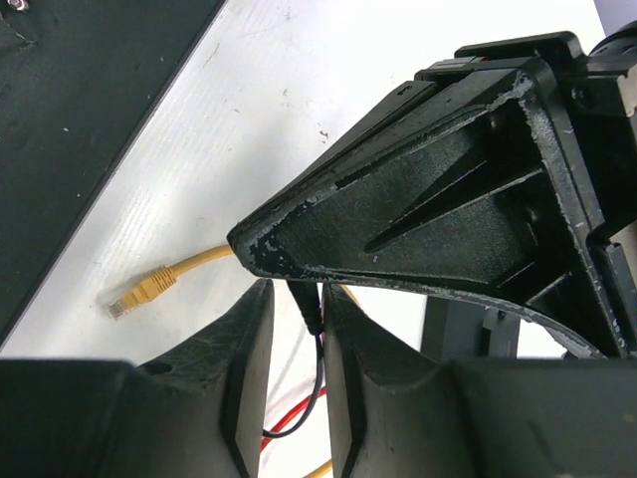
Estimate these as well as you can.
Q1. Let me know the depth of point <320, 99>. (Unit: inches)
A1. 12.3 inches

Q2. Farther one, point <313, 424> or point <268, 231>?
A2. Point <313, 424>

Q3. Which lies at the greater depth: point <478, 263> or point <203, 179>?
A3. Point <203, 179>

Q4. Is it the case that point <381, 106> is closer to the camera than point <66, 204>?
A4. Yes

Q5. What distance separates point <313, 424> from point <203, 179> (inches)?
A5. 9.1 inches

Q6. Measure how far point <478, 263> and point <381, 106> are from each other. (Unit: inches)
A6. 2.3 inches

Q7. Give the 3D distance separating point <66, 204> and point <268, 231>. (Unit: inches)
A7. 6.7 inches

